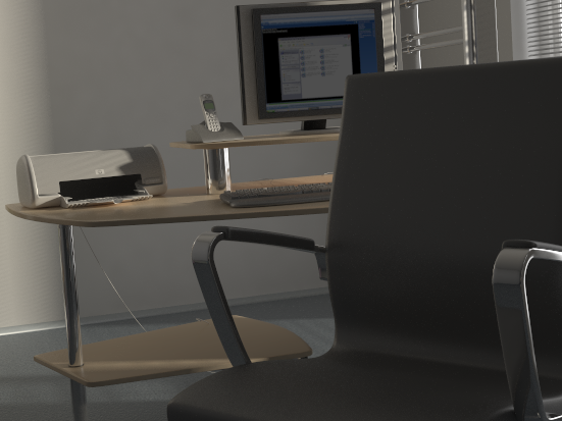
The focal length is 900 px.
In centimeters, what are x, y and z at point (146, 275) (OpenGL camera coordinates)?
(-66, -32, -440)

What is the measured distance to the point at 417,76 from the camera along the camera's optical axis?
1.79 m

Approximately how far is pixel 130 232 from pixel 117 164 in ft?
5.41

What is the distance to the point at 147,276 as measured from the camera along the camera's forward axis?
4.40m

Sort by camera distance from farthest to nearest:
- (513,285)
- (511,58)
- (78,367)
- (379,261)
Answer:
(511,58) > (78,367) > (379,261) > (513,285)

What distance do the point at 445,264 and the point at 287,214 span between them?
0.65 m

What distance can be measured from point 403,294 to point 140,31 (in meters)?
2.87

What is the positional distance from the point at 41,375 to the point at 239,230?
84.4 inches

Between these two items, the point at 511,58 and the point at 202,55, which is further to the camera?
the point at 202,55

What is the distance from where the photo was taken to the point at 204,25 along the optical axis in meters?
4.38

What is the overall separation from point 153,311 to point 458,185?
2921 mm

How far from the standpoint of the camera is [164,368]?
253 centimetres

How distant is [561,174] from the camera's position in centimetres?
159

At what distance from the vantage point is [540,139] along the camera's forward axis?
1625 millimetres

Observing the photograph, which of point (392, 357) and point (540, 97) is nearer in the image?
point (540, 97)

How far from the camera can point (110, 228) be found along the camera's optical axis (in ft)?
14.1

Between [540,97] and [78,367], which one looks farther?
[78,367]

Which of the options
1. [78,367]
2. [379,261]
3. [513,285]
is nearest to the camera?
[513,285]

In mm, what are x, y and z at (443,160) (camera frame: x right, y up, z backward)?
(300, 94, -1720)

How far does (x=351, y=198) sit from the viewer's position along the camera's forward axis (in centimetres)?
181

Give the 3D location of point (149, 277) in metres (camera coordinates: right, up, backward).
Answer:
(-0.64, -0.33, -4.40)

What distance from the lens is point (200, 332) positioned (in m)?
2.90

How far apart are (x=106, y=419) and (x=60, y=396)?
34 centimetres
